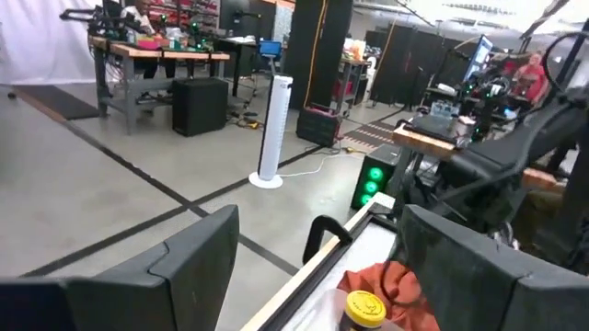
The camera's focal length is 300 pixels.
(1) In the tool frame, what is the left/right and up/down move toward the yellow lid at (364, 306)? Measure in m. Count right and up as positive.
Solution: [0.072, -0.226]
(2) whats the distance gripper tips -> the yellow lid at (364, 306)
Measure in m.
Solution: 0.301
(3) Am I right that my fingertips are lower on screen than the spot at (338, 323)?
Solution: no
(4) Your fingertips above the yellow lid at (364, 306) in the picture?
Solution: yes
